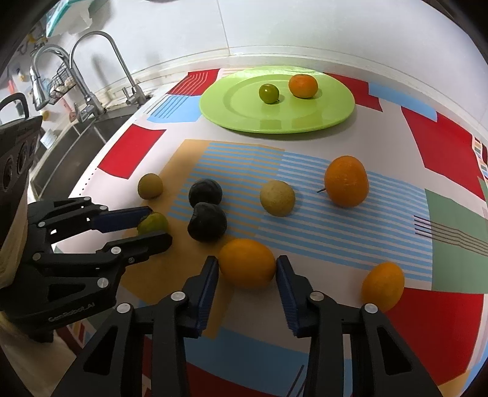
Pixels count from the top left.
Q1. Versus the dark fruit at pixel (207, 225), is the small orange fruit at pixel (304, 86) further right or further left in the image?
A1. right

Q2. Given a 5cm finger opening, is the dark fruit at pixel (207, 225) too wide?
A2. Nope.

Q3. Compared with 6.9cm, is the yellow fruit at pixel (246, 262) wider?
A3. Nope.

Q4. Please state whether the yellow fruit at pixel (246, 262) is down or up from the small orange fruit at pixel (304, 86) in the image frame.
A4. down

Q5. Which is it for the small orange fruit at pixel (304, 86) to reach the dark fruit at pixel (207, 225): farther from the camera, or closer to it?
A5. closer

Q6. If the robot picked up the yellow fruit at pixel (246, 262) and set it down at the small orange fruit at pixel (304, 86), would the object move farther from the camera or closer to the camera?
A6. farther

